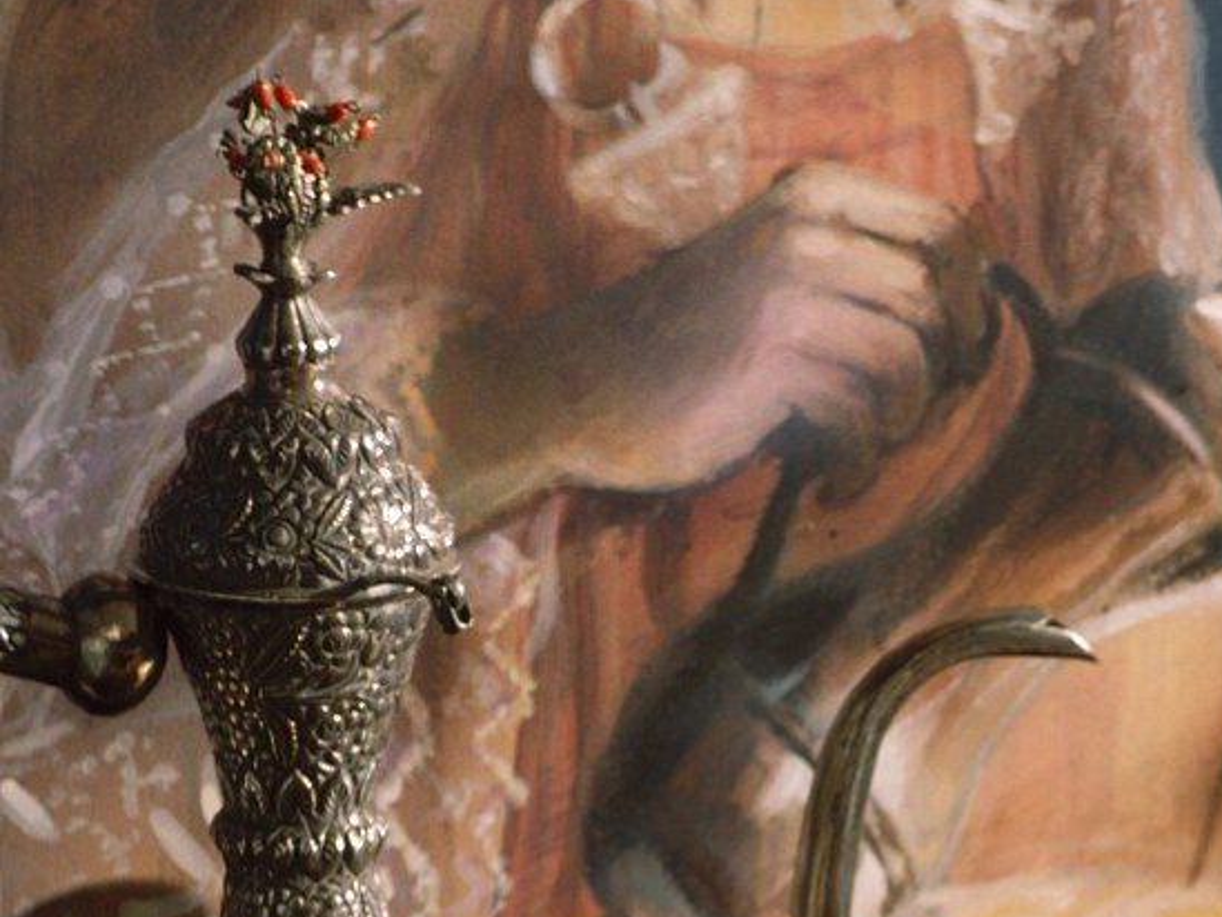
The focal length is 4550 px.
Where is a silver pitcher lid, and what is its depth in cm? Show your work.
Position in the image: (290, 424)
Endpoints: (279, 81), (299, 604)
Span in the image = sqrt((299 - 279)^2 + (604 - 81)^2) = 523 px
Real span ≈ 8.9 cm
Depth = focal length * real span / span in the image = 4550 * 8.9 / 523 = 77.4 cm
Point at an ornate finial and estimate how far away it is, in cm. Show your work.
Position in the image: (290, 219)
Endpoints: (286, 390), (297, 92)
Span in the image = sqrt((297 - 286)^2 + (390 - 92)^2) = 298 px
Real span ≈ 5.0 cm
Depth = focal length * real span / span in the image = 4550 * 5.0 / 298 = 76.3 cm
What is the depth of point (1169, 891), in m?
1.010
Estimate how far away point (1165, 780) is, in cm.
100.3
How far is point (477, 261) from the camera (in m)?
0.897
